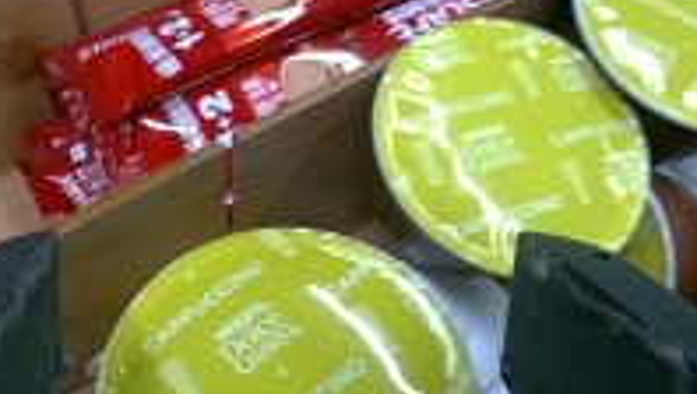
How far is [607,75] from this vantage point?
0.513 feet

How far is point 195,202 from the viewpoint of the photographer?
5.52 inches

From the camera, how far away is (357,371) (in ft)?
0.347

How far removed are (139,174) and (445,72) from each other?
0.067 m

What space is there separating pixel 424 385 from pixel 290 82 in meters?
0.089

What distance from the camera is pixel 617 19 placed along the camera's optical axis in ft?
0.526

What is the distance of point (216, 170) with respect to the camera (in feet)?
0.453

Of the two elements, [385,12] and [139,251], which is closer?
[139,251]

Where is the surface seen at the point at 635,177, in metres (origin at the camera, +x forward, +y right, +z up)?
(0.152, 0.052, 0.003)

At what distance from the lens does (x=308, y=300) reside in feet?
0.367

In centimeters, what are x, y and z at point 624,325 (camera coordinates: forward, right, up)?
(7.8, 2.6, -1.2)

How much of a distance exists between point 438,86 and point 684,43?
0.050 metres

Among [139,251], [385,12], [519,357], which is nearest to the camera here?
[519,357]

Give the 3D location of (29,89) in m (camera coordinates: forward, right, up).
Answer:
(0.187, -0.082, 0.028)

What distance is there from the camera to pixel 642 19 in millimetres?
161

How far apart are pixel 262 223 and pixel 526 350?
0.252 feet

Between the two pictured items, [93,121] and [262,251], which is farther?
[93,121]

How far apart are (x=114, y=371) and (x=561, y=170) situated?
0.088 m

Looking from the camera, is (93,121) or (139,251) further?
(93,121)

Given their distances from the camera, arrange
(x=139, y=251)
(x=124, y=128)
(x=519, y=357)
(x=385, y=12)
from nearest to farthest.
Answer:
1. (x=519, y=357)
2. (x=139, y=251)
3. (x=124, y=128)
4. (x=385, y=12)

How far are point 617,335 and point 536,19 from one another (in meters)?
0.107

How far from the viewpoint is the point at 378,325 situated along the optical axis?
0.111m

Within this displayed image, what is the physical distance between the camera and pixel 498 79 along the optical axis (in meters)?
0.151
